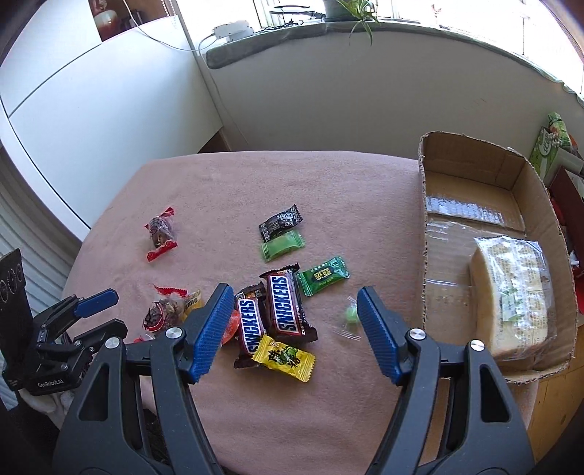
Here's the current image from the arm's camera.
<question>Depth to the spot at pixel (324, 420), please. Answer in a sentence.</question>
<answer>Measured from the camera, the spot at pixel (324, 420) is 13.1 centimetres away.</answer>
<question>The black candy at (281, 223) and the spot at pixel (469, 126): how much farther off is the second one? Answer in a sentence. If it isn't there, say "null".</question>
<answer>The additional distance from the camera to the spot at pixel (469, 126), beyond the black candy at (281, 223), is 22.1 centimetres.</answer>
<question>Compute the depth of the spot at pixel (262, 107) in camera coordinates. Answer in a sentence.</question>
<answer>The distance from the camera to the spot at pixel (262, 107) is 68.4 centimetres.</answer>
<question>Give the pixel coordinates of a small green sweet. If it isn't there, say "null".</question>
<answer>(350, 316)</answer>
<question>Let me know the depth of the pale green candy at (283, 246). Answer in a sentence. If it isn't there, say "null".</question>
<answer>In camera coordinates, the pale green candy at (283, 246) has a depth of 24.0 centimetres.</answer>
